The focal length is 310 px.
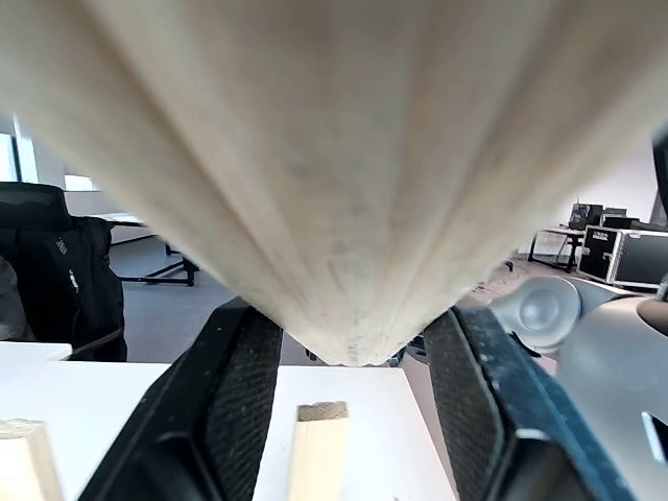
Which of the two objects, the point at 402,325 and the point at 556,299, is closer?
the point at 402,325

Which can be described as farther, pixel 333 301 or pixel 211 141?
pixel 333 301

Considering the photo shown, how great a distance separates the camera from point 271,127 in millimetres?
35

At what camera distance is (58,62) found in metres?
0.031

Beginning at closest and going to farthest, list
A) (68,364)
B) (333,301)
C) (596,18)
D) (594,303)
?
(596,18), (333,301), (594,303), (68,364)

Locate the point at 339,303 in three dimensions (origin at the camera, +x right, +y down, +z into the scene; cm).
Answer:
(0.0, 0.6, 6.1)

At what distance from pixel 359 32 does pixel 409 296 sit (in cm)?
4.4

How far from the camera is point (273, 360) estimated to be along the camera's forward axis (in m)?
0.083

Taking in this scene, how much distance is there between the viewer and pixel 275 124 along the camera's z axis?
1.36 inches

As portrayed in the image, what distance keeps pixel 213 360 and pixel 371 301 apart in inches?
1.27

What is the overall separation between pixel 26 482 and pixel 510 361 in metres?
0.269

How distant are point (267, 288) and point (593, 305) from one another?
0.911 feet

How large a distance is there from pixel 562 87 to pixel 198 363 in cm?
6.8

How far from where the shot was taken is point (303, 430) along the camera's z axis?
0.210 meters

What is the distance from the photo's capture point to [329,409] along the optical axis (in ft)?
0.727

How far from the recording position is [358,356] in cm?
8.7

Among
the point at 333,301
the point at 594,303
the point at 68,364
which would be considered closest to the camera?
the point at 333,301

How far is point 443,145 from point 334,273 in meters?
0.026

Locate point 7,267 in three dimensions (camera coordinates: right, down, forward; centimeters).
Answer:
(-85.1, -0.6, 79.4)

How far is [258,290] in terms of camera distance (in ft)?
0.200

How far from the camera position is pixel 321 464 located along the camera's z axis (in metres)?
0.218

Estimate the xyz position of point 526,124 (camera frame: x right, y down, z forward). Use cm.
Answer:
(2.1, -1.7, 3.6)

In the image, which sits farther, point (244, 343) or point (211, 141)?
point (244, 343)
